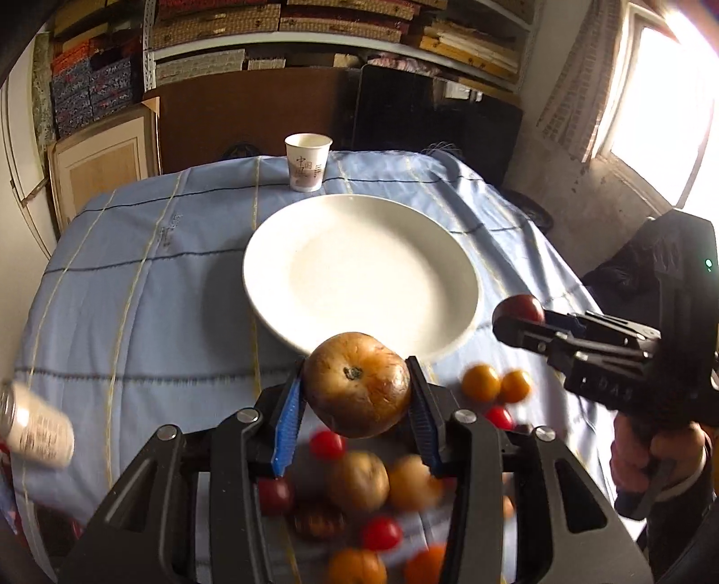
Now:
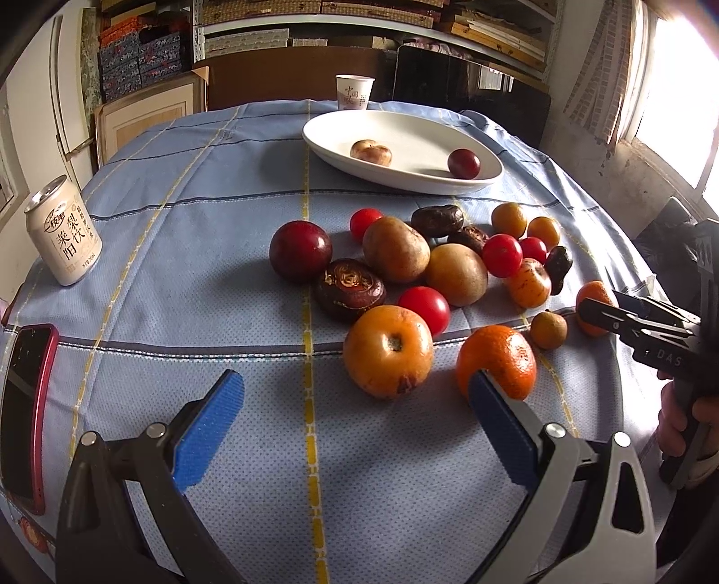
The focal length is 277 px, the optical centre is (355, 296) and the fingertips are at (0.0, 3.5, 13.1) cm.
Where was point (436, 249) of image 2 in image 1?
[394, 474]
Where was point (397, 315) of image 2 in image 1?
[359, 567]
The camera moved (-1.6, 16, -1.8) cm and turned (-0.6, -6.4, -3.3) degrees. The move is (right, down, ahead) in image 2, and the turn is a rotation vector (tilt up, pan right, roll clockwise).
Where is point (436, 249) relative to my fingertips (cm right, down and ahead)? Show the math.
Match in image 1: (394, 474)
Lens distortion: too large to triangulate
Depth ≈ 18.2 cm
Right of the camera ≈ 5.5 cm
Down from the camera ≈ -3.2 cm
Offset = (right, down, depth) - fingertips = (5.5, -3.2, 18.2) - (0.0, 3.5, 13.1) = (5.5, -6.7, 5.1) cm
If I closed now, would that point be between the fingertips? no
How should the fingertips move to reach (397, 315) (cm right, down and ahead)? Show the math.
Match in image 1: (359, 567)
Lens distortion: too large to triangulate
Depth ≈ 13.0 cm
Right of the camera = (x - centre x) * depth / focal length = (397 - 355) * 13.0 / 277 = 2.0 cm
Down from the camera = (y - centre y) * depth / focal length = (315 - 296) * 13.0 / 277 = 0.9 cm
Offset = (right, down, depth) - fingertips = (2.0, 0.9, 13.0) - (0.0, 3.5, 13.1) = (2.0, -2.6, -0.1) cm
If I closed now, would that point be between the fingertips? no
